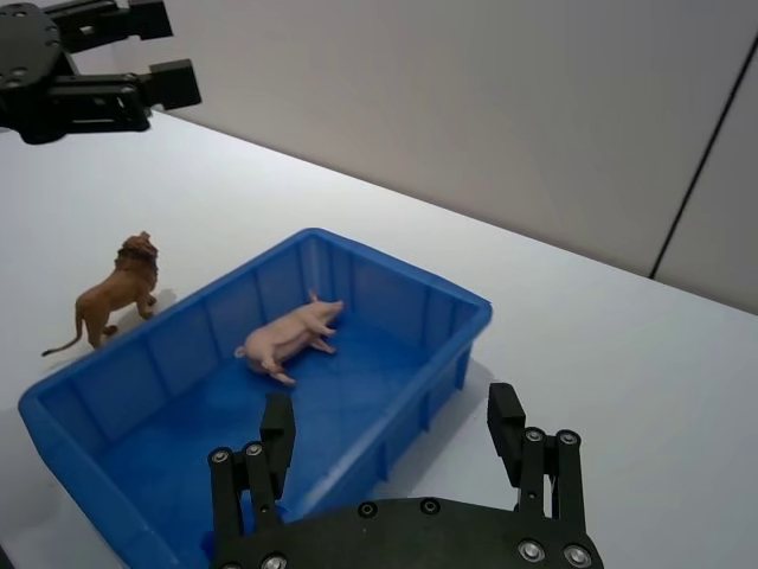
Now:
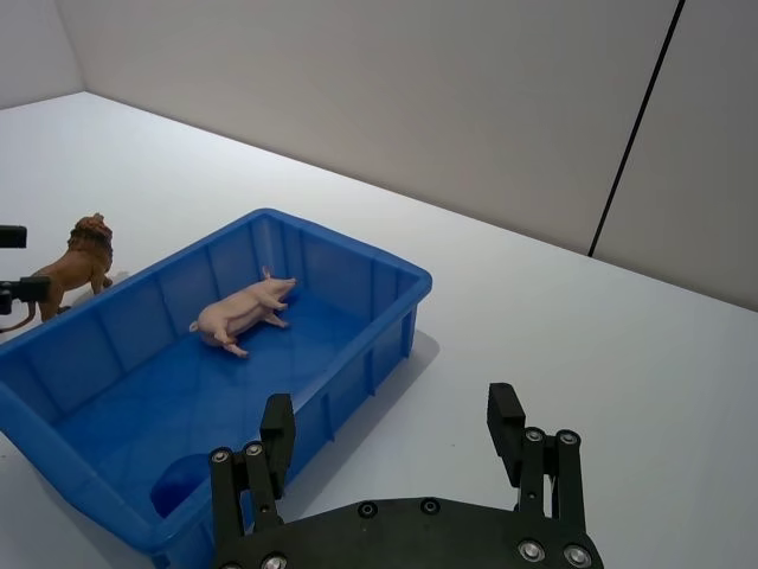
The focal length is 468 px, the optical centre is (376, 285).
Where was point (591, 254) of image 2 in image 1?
[653, 276]
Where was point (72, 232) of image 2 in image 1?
[120, 252]
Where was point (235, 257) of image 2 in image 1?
[281, 279]
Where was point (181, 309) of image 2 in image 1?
[228, 334]
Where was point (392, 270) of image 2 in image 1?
[449, 298]
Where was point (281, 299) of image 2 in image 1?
[328, 323]
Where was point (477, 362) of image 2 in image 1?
[537, 396]
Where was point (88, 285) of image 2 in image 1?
[133, 304]
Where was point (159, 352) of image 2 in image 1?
[204, 378]
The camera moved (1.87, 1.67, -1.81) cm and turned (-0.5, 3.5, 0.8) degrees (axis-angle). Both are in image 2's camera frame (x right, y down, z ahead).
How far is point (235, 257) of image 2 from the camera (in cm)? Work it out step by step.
Same point in image 1: (281, 279)
Lens distortion: small
Corrected for the turn = (281, 279) rotated by (0.5, -3.5, -0.8) degrees = (251, 276)
Parallax in y = 276 - 257 = 19 px
Pixels from centre = 276 - 285 = -9 px
Depth = (focal length * move down - pixels from centre * move ahead) / parallax = (468 * 1.67 - (-9) * (-1.81)) / 19 = (781.56 - 16.29) / 19 = 765.27 / 19 = 40.3 cm
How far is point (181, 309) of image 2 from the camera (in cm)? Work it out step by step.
Same point in image 1: (228, 334)
Lens distortion: small
Corrected for the turn = (228, 334) rotated by (0.5, -3.5, -0.8) degrees = (197, 333)
Parallax in y = 333 - 309 = 24 px
Pixels from centre = 333 - 285 = 48 px
Depth = (focal length * move down - pixels from centre * move ahead) / parallax = (468 * 1.67 - 48 * (-1.81)) / 24 = (781.56 - (-86.88)) / 24 = 868.44 / 24 = 36.2 cm
